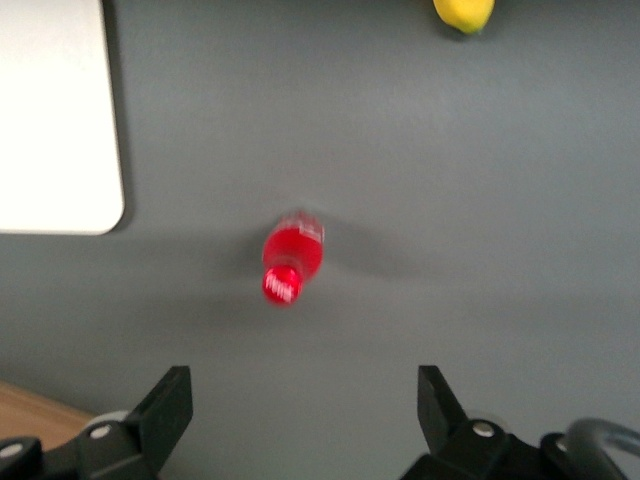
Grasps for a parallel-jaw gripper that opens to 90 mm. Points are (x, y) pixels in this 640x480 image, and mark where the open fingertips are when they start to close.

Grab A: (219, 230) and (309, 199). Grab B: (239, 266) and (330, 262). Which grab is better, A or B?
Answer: B

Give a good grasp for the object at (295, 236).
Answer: [[256, 247], [313, 296]]

